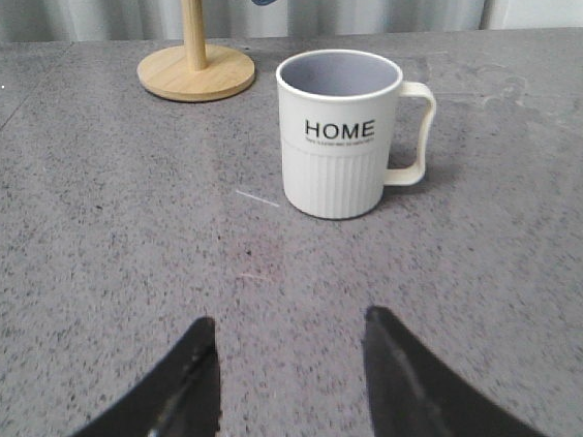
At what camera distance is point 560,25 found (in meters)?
0.688

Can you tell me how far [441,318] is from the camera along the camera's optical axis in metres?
0.297

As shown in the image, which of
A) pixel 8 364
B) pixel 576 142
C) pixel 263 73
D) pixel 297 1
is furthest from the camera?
pixel 297 1

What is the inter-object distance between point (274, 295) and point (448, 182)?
0.595 feet

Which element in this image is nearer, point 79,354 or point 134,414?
point 134,414

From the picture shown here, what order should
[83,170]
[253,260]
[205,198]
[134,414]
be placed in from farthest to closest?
[83,170]
[205,198]
[253,260]
[134,414]

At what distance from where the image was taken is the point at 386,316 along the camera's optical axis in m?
0.109

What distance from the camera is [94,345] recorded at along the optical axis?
281 mm

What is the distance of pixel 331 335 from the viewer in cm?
28.7

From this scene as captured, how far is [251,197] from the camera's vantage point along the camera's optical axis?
38.9cm

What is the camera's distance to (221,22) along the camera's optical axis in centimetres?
71.2

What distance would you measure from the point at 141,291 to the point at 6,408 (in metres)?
0.091

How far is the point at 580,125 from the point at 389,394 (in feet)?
1.543

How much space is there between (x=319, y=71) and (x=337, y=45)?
0.291 metres

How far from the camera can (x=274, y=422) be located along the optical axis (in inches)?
9.71

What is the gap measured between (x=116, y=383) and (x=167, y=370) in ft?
0.644

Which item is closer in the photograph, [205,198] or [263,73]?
[205,198]

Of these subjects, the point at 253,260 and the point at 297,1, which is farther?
the point at 297,1

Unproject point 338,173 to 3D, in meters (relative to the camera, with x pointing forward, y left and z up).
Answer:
(0.340, -0.031, 0.030)

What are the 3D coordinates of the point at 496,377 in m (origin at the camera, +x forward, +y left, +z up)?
(0.267, -0.105, -0.082)

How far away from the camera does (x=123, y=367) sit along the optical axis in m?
0.270

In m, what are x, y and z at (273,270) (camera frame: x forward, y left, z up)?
(0.328, 0.012, -0.033)

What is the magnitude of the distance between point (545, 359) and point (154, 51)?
0.541 meters
